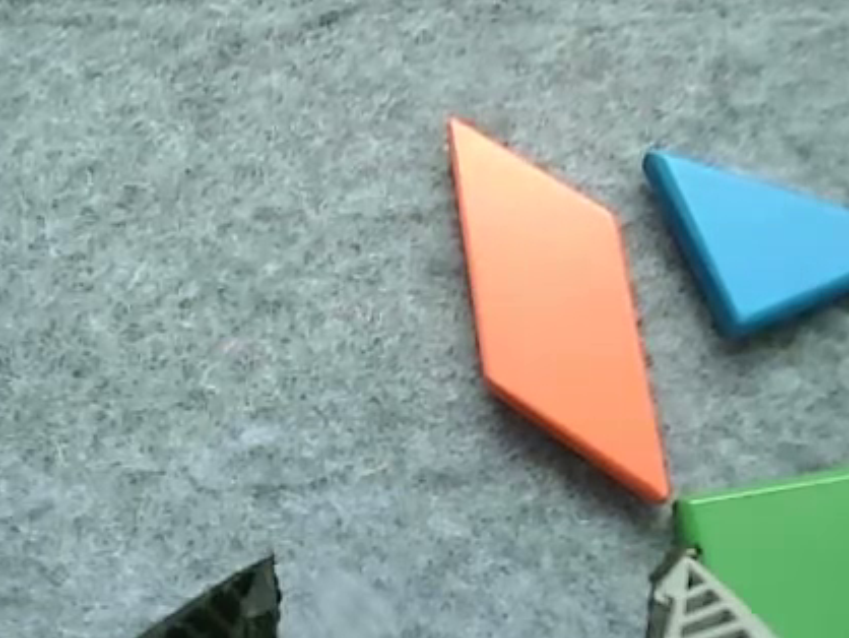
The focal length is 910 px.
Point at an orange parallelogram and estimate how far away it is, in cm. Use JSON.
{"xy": [557, 307], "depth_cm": 14.8}
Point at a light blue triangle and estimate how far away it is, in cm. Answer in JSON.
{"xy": [776, 238], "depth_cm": 14.5}
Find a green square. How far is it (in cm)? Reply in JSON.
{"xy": [837, 576], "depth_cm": 13.3}
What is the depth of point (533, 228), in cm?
15.2
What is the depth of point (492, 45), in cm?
17.0
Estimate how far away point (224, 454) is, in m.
0.164
